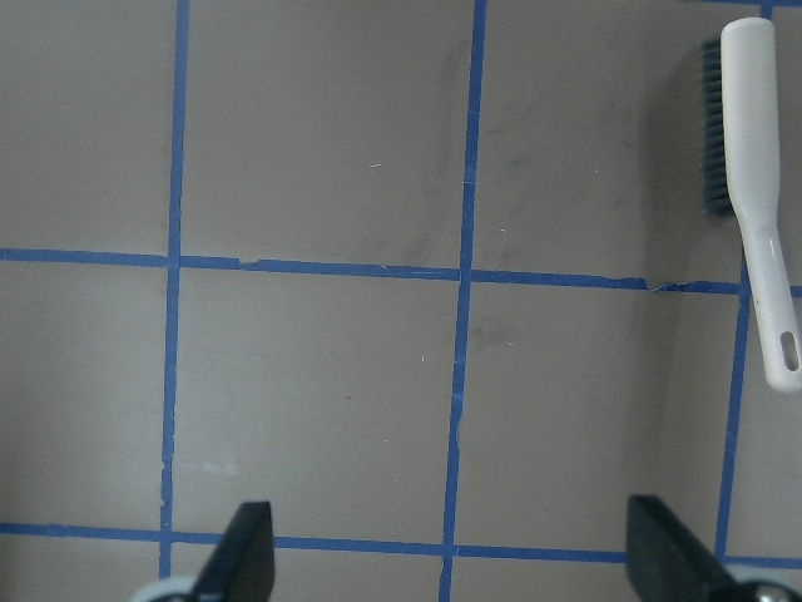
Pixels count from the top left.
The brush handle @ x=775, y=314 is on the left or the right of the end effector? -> Right.
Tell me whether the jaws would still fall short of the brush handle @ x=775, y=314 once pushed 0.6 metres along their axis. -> No.
